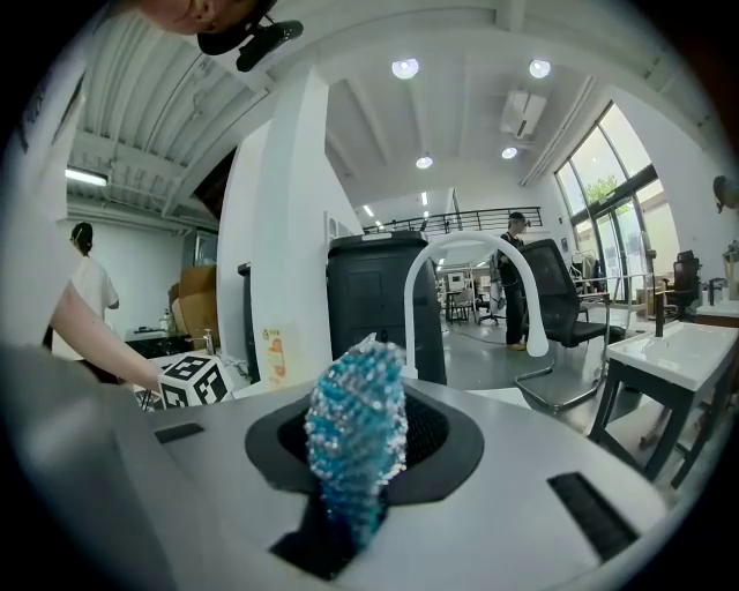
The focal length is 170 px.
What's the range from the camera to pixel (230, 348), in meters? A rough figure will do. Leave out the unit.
1.1
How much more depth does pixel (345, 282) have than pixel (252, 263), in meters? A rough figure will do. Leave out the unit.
0.2
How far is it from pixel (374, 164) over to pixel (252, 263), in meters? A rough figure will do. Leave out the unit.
6.3
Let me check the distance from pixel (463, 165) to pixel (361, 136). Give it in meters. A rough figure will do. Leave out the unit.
3.3
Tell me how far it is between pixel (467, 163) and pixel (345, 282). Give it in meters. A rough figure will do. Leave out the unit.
6.2
